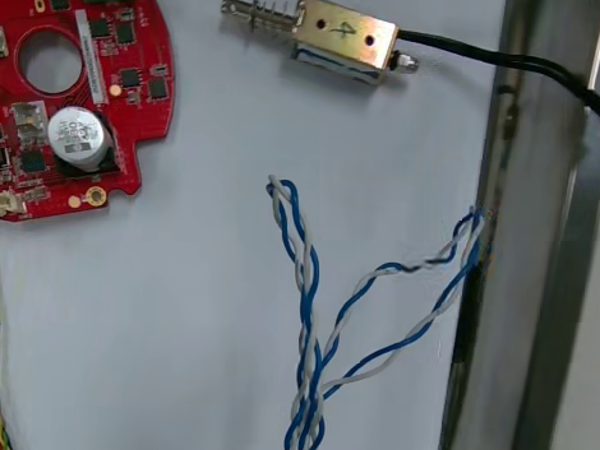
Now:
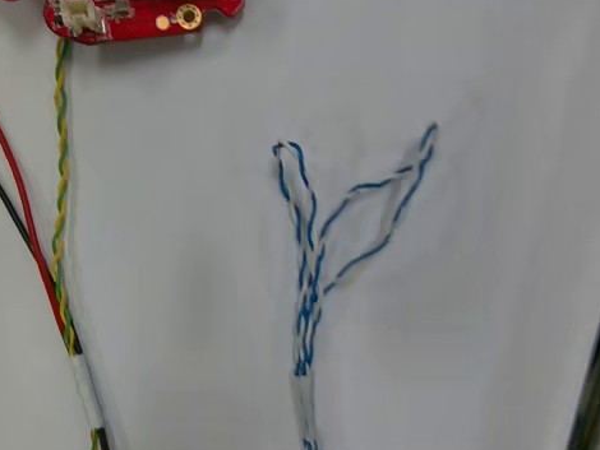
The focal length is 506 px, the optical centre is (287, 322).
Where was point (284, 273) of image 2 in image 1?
[190, 392]
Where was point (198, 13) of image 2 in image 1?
[103, 193]
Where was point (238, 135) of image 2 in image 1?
[144, 284]
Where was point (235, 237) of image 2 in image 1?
[147, 365]
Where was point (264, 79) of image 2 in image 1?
[163, 239]
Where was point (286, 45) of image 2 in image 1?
[179, 212]
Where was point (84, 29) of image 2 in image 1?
[8, 212]
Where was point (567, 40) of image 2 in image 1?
[397, 206]
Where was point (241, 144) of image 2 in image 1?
[148, 290]
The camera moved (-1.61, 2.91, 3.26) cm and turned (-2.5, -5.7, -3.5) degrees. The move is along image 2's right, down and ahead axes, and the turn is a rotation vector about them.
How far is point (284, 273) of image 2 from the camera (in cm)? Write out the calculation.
Same point in image 1: (190, 392)
Lens distortion: small
Corrected for the turn = (190, 392) rotated by (2.5, 5.7, 3.5) degrees = (238, 364)
Disparity in y = 364 - 273 = 91 px
Pixels from centre = 364 - 322 = 42 px
Depth = (focal length · move down - pixels from centre · move ahead) / disparity = (506 · 2.91 - 42 · 3.26) / 91 = (1472.46 - 136.92) / 91 = 1335.54 / 91 = 14.7 cm
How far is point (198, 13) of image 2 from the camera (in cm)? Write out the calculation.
Same point in image 1: (103, 193)
Lens distortion: small
Corrected for the turn = (103, 193) rotated by (2.5, 5.7, 3.5) degrees = (165, 164)
Disparity in y = 164 - 13 = 151 px
Pixels from centre = 164 - 322 = -158 px
Depth = (focal length · move down - pixels from centre · move ahead) / disparity = (506 · 2.91 - (-158) · 3.26) / 151 = (1472.46 - (-515.08)) / 151 = 1987.54 / 151 = 13.2 cm
